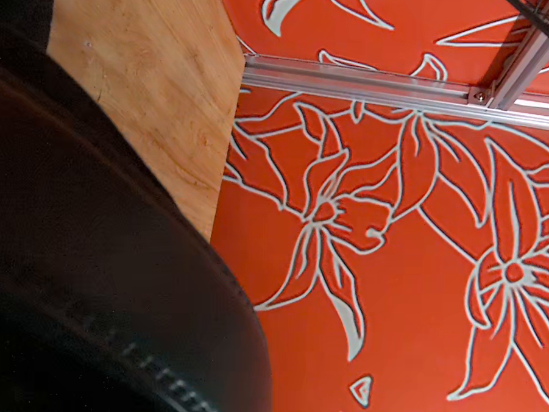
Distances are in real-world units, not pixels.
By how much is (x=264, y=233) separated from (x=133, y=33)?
0.36 m

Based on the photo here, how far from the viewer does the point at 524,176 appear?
0.62 metres

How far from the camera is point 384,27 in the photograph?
57.4 cm

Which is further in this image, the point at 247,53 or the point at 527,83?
the point at 247,53

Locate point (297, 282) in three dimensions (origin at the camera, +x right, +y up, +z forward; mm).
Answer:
(39, -117, 647)

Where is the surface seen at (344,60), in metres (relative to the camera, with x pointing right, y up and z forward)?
(0.114, 0.211, 0.668)

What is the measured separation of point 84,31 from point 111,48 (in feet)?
0.10

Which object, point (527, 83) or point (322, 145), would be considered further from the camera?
point (322, 145)

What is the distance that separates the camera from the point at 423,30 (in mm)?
561

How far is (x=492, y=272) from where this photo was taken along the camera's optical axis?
0.60m

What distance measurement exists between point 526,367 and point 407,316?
0.19 meters

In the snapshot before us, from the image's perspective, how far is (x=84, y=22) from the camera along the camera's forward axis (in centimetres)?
31.6

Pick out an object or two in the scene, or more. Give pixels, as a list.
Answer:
- stitched belt strap (102, 295)

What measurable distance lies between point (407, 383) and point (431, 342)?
0.07m

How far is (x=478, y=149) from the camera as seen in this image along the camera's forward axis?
0.65 meters

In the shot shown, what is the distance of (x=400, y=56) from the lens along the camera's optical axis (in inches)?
24.62

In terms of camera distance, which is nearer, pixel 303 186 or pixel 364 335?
pixel 364 335

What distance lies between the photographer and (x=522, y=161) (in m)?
0.63
